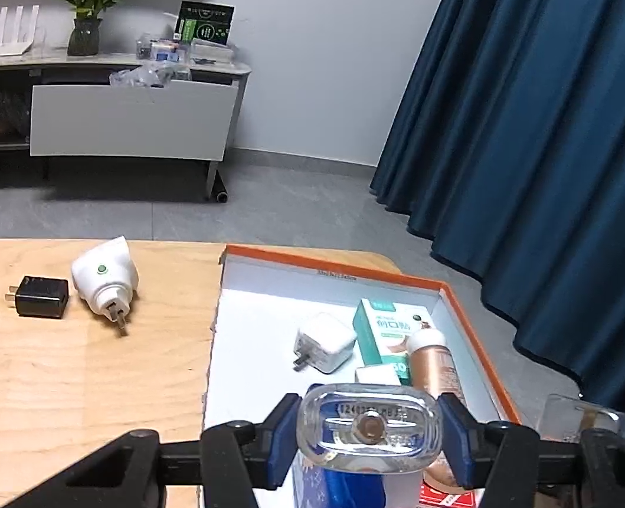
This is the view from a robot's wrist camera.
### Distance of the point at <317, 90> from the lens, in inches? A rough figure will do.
about 67 inches

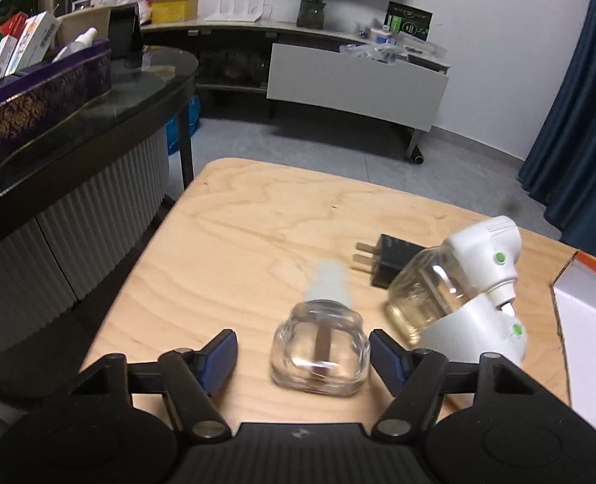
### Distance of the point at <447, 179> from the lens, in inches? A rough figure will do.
about 46 inches

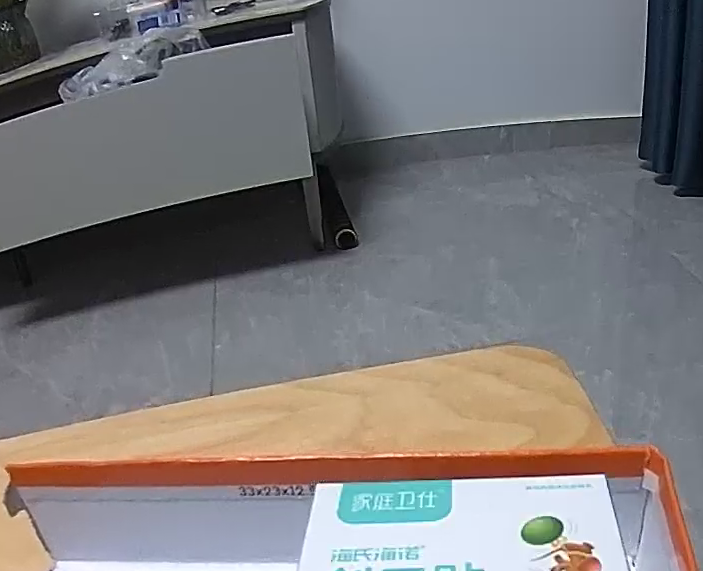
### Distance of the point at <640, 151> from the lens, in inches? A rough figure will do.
about 61 inches

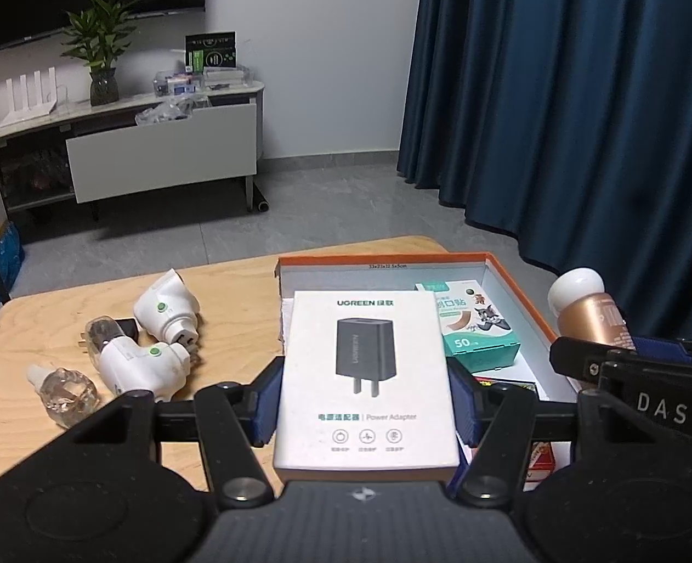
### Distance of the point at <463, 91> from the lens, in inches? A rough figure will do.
about 52 inches

